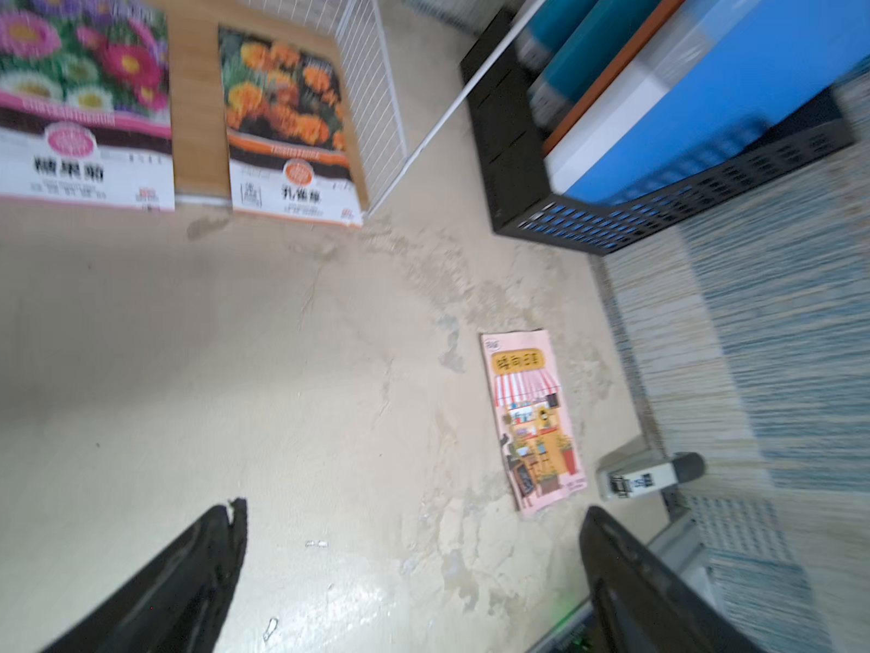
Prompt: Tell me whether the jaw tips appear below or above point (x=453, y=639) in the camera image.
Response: Above.

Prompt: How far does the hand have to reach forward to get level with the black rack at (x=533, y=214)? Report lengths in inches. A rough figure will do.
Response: 15 in.

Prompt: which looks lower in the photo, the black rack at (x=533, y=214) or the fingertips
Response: The fingertips.

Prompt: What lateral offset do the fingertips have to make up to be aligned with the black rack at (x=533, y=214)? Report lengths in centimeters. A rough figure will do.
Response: Right: 15 cm.

